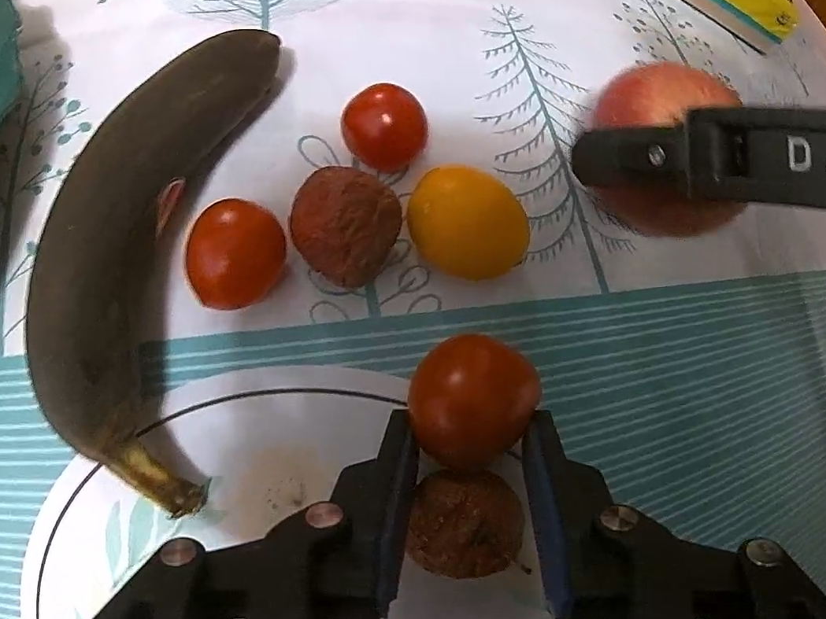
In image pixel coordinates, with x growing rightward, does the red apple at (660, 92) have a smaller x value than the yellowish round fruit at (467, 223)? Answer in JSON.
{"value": "no"}
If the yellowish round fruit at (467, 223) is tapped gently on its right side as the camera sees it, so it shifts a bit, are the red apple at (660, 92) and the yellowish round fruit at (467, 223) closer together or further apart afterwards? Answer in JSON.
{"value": "further apart"}
